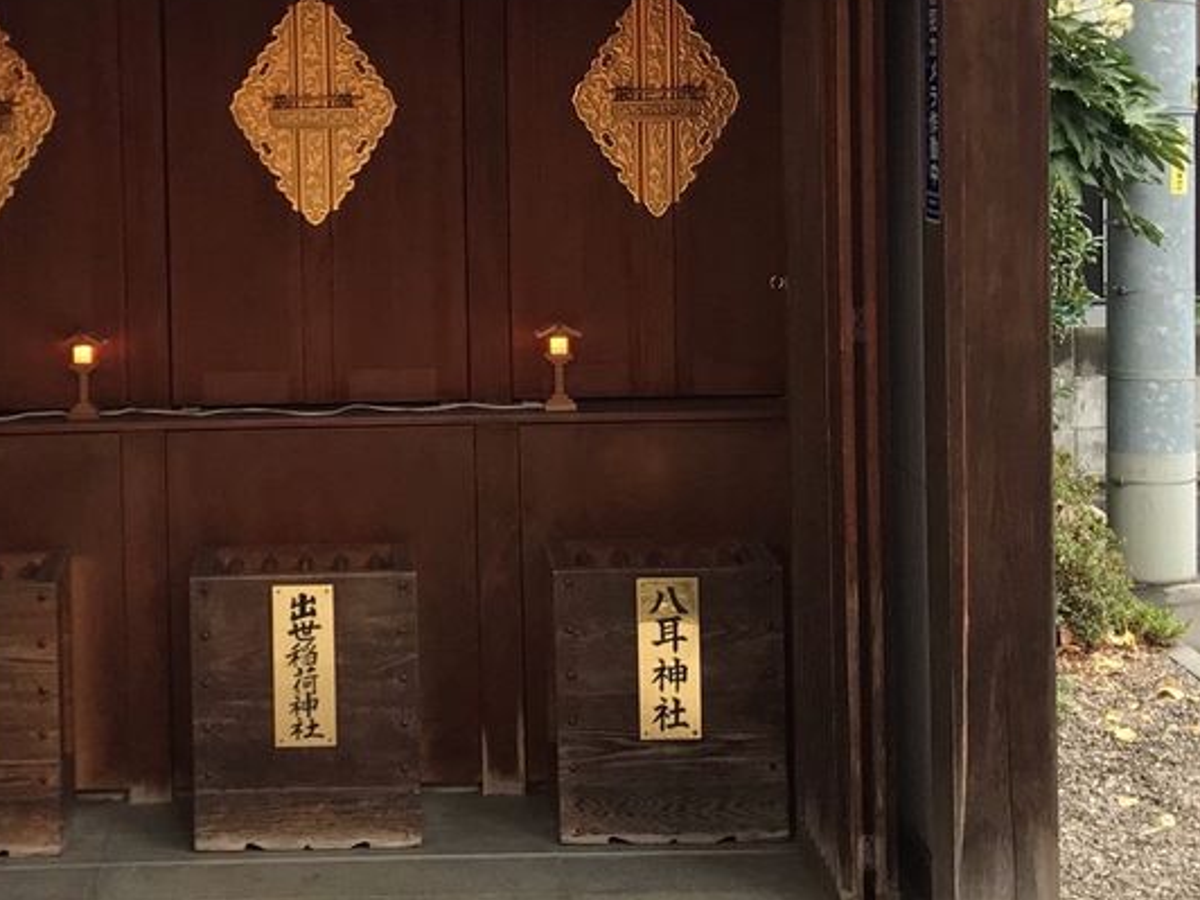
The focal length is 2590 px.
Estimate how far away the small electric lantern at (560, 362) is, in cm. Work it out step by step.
Edge pixels: (559, 323), (555, 412)
True size ~ 28.9 cm
Size in pixels = sqrt((559 - 555)**2 + (412 - 323)**2) = 89 px
Depth = focal length * true size / size in pixels = 2590 * 28.9 / 89 = 841.0 cm
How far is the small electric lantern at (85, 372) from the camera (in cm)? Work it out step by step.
Edge pixels: (84, 335), (84, 420)
True size ~ 27.2 cm
Size in pixels = 420 - 335 = 85 px
Depth = focal length * true size / size in pixels = 2590 * 27.2 / 85 = 828.8 cm
